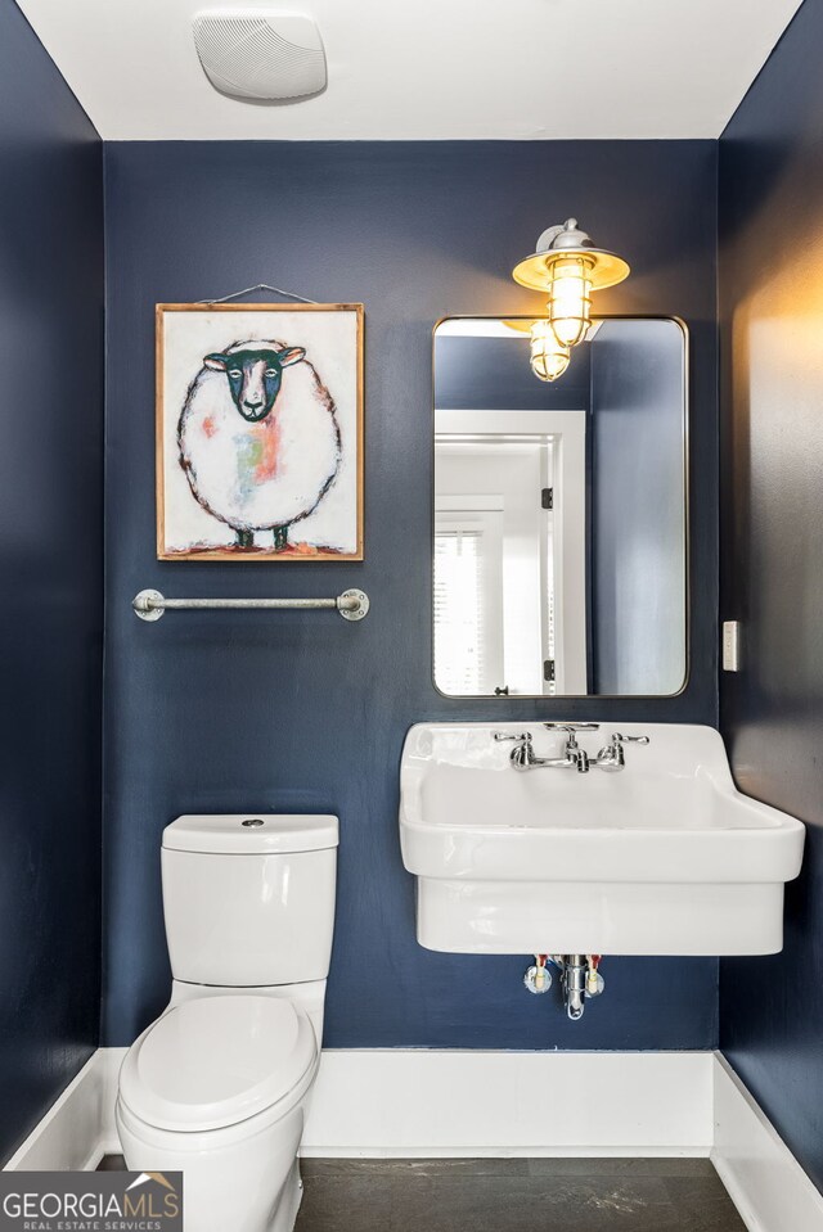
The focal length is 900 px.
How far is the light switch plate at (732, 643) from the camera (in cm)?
204.6
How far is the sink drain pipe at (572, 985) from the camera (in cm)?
187.7
